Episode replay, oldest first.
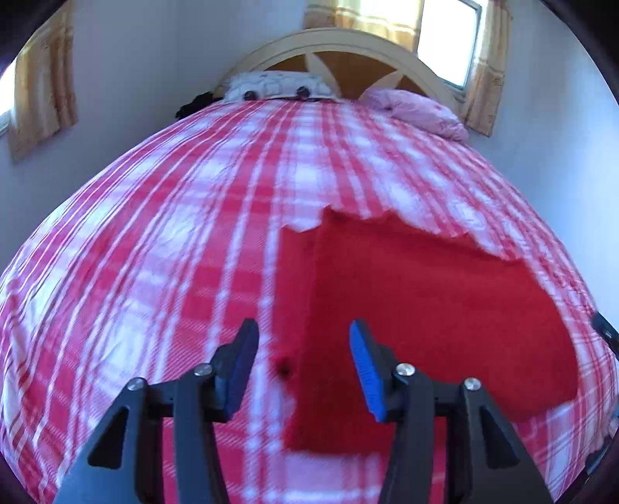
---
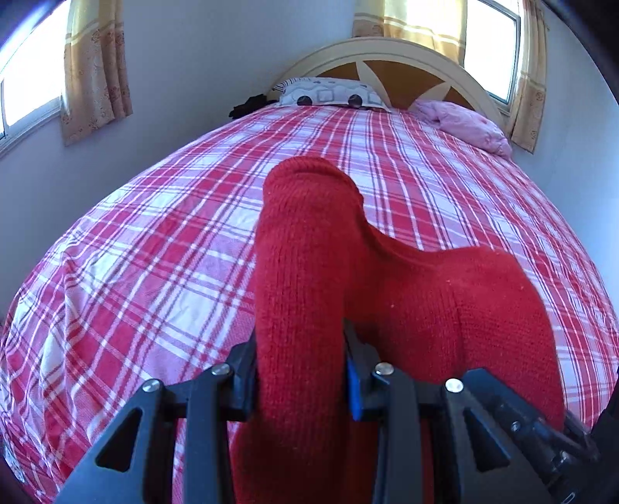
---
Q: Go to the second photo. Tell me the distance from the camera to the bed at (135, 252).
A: 26.1 cm
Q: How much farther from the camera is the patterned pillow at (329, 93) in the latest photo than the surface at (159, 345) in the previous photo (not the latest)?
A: 82.5 cm
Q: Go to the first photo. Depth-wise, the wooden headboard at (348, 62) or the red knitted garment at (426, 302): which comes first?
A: the red knitted garment
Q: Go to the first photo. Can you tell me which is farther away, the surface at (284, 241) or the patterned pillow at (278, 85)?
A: the patterned pillow at (278, 85)
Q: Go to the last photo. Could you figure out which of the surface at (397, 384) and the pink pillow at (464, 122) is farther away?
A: the pink pillow at (464, 122)
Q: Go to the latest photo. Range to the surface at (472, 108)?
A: 105.3 cm
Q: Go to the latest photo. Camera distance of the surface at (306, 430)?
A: 7.3 cm
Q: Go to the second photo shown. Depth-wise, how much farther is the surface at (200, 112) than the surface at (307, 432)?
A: 129.2 cm
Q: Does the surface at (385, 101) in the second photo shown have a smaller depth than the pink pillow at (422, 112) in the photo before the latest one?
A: no
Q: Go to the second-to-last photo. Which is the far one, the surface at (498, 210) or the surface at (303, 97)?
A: the surface at (303, 97)
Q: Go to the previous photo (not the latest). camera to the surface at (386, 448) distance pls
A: 12.7 cm
